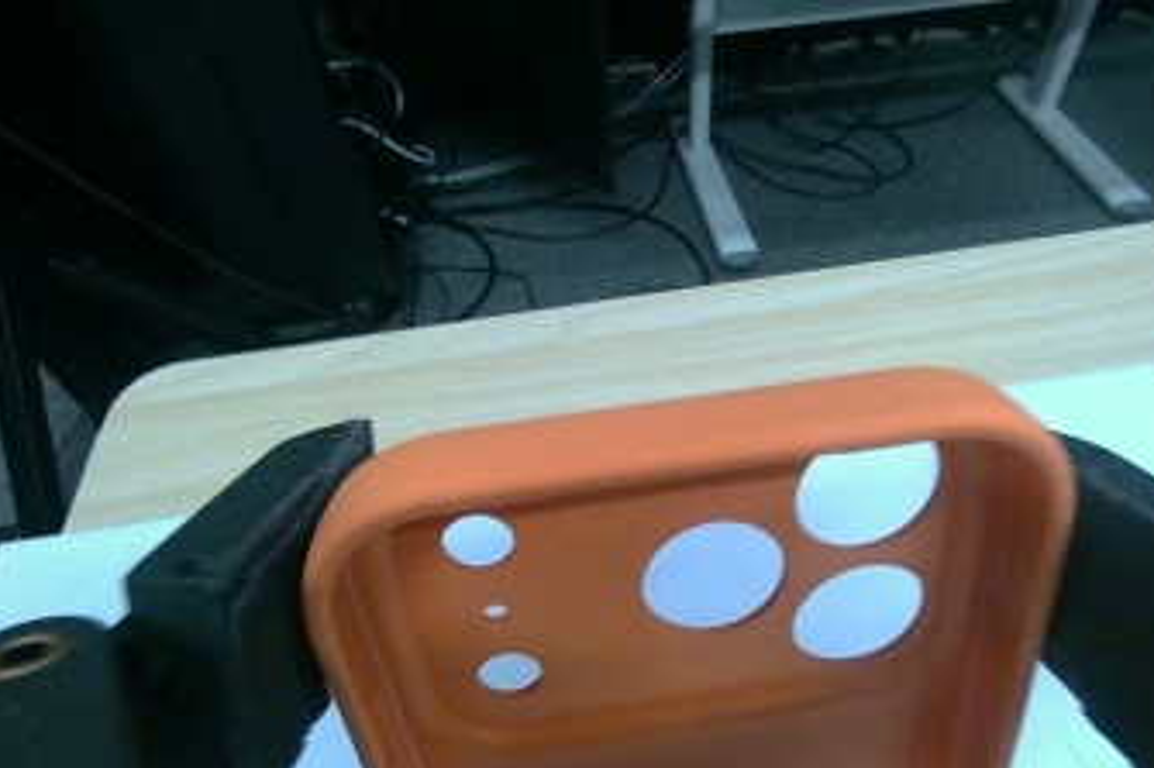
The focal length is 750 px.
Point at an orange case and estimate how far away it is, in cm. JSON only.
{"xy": [680, 724], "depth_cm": 9.1}
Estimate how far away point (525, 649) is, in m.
0.085
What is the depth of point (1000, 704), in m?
0.083
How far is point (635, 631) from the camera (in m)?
0.085
